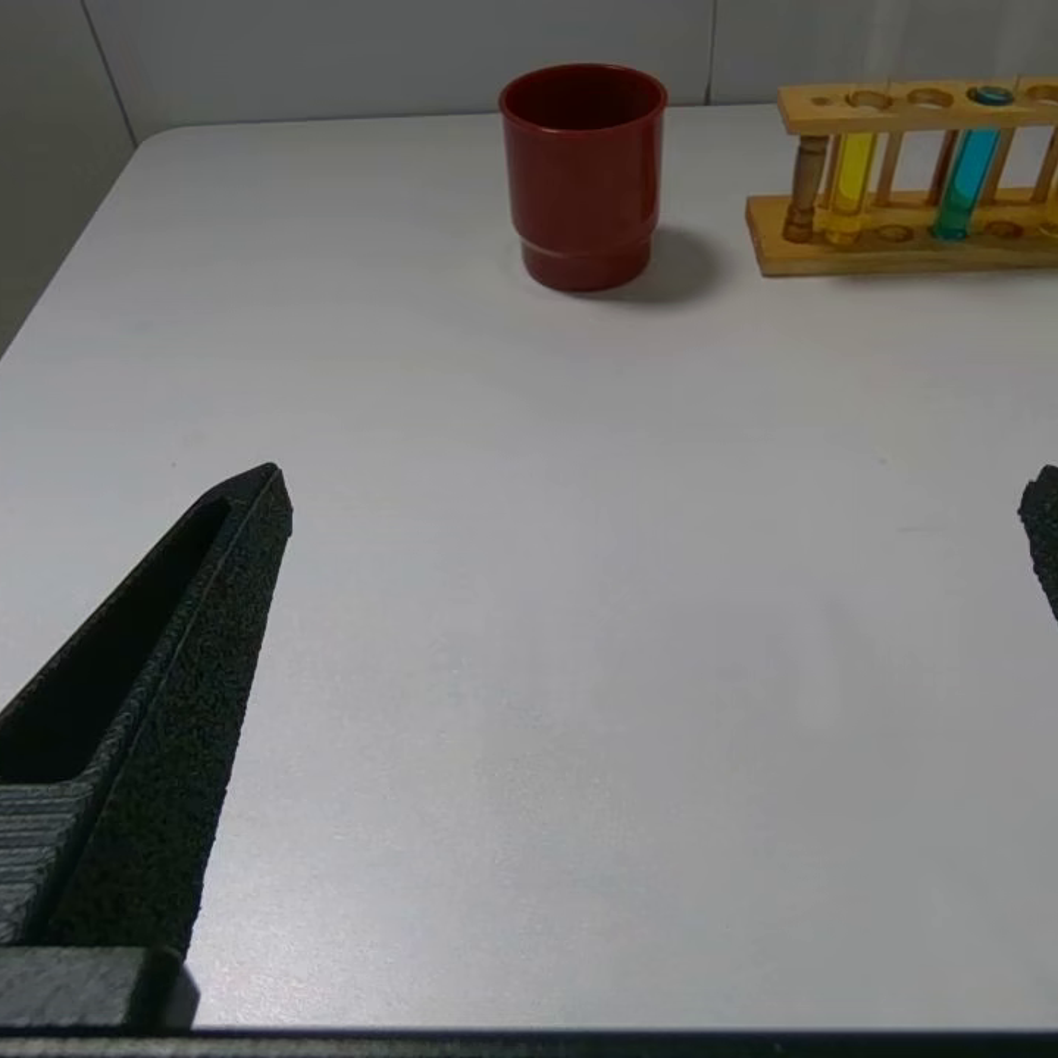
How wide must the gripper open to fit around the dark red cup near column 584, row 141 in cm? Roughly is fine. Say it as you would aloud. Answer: Seven centimetres
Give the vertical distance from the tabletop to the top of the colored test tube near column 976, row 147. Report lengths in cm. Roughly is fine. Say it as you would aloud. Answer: Six centimetres
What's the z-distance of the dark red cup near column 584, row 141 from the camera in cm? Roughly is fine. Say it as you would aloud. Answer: Forty-four centimetres
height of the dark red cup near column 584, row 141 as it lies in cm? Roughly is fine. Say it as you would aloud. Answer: Eight centimetres
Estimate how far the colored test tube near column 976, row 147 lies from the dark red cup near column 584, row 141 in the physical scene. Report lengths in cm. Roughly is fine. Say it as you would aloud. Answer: Twenty centimetres
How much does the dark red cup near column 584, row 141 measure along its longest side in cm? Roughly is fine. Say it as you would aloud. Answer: Eleven centimetres
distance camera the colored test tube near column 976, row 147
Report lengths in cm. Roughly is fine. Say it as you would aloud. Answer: Forty-seven centimetres
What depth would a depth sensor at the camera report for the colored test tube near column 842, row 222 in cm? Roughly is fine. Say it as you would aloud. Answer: Fifty centimetres
